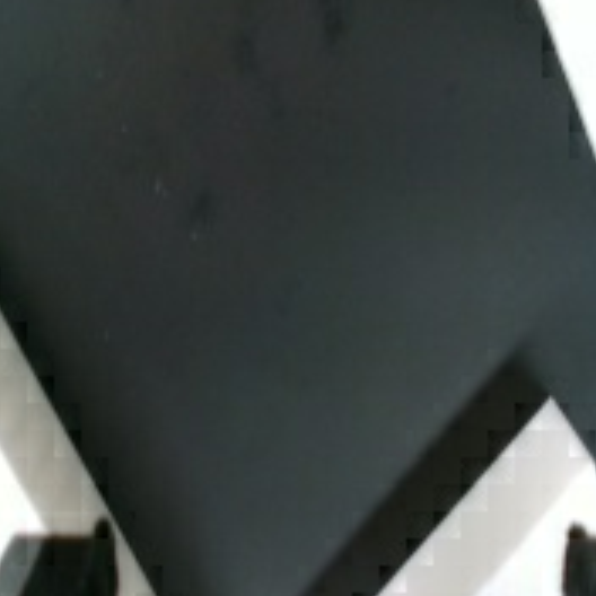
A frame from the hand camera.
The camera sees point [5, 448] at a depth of 7 in.
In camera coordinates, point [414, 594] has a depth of 8 in.
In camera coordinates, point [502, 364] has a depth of 8 in.
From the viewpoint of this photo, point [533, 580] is 7 in away.
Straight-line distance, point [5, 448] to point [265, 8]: 5 in.
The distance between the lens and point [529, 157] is 8 in.
